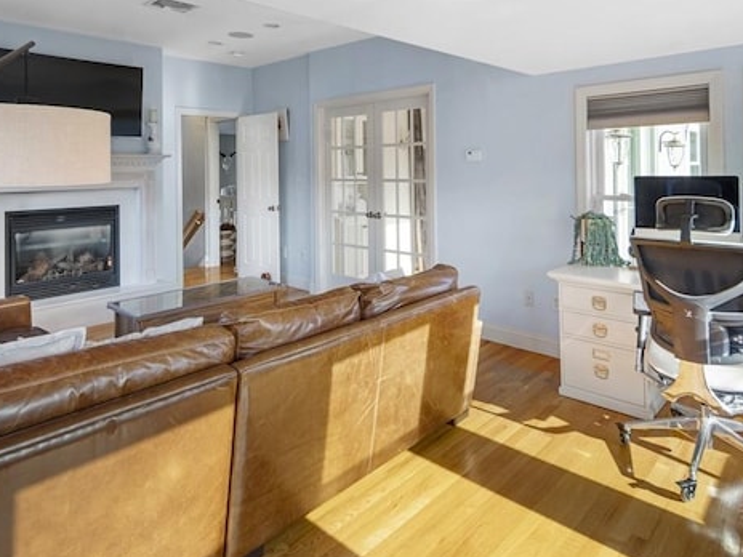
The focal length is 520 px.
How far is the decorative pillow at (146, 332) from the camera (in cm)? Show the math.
Edge pixels: (86, 346), (204, 319)
Physical span: about 40.0 cm
Span in pixels = sqrt((204 - 86)^2 + (346 - 319)^2) = 121 px
Distance = focal length * physical span / span in pixels = 520 * 40.0 / 121 = 171.9 cm
